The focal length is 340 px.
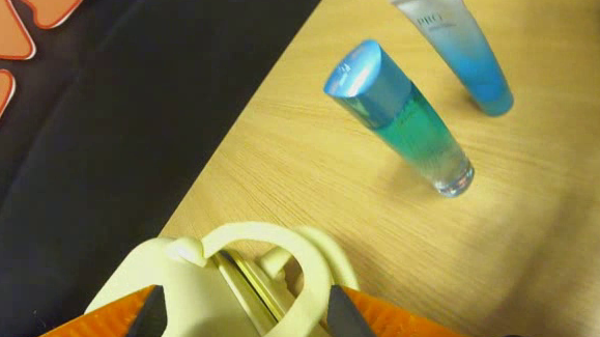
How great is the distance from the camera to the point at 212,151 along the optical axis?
0.598 metres

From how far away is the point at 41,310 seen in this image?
1.659ft

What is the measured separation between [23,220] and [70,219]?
0.319 ft

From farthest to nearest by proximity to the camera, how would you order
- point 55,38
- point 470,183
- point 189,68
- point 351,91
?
point 189,68 → point 55,38 → point 470,183 → point 351,91

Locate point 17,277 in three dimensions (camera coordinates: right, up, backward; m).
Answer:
(-0.559, -0.272, -0.459)

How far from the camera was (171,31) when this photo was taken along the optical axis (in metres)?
0.479

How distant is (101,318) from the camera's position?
0.325 feet

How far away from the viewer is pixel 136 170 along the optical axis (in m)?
0.536

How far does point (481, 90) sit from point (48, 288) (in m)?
0.802

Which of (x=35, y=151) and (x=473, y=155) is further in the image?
(x=35, y=151)

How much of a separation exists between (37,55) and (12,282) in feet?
1.722

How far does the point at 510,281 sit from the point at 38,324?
0.861 meters

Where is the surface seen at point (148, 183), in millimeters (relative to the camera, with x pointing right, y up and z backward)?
(-273, -33, -557)

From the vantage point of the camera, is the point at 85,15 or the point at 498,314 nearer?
the point at 498,314

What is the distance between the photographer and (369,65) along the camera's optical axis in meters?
0.166

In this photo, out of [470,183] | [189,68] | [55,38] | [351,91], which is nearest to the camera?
[351,91]

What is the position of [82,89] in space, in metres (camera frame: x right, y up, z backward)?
(-0.346, 0.143, -0.436)

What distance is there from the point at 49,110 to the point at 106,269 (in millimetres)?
377

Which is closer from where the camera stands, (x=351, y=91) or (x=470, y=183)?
(x=351, y=91)

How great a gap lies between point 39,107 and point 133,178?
0.730 feet

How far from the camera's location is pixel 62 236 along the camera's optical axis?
0.499 m

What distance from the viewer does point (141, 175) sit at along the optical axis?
0.544 m

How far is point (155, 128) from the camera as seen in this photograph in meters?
0.529
